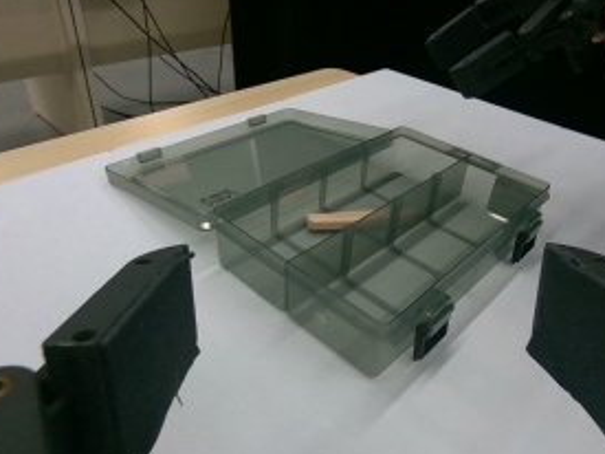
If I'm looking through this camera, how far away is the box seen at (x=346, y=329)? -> 23.5 cm
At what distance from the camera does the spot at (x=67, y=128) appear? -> 185.8 cm
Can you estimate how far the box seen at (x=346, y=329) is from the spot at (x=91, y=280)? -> 15.7 cm
